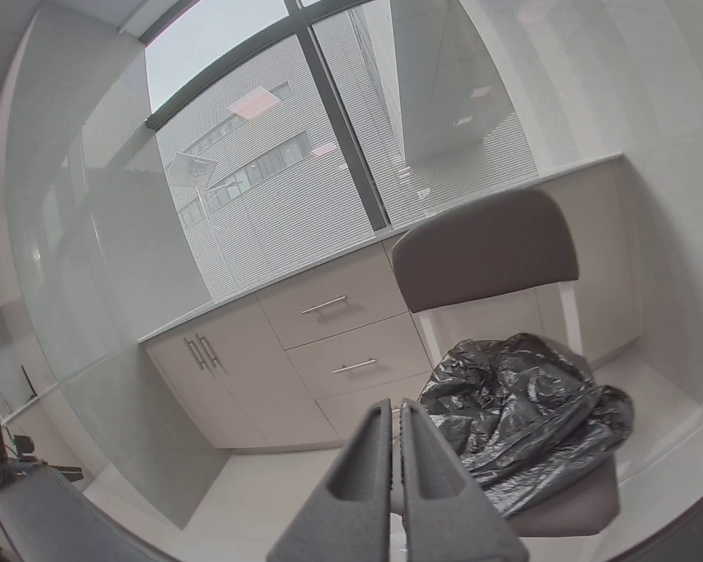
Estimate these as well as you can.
Input: What's the depth to pixel (227, 224)? Answer in inches. Use a full sentence.
Output: Pixel (227, 224) is at a depth of 52.4 inches.
Input: What's the depth to pixel (523, 168)? Answer in inches. Use a full sentence.
Output: Pixel (523, 168) is at a depth of 37.7 inches.
Input: What's the depth to pixel (278, 388)? Answer in inches. Use a full sentence.
Output: Pixel (278, 388) is at a depth of 36.2 inches.
Input: What's the depth to pixel (259, 230)? Answer in inches. Use a full sentence.
Output: Pixel (259, 230) is at a depth of 50.9 inches.
Input: What's the depth to pixel (563, 372)? Answer in inches. Use a full sentence.
Output: Pixel (563, 372) is at a depth of 12.8 inches.
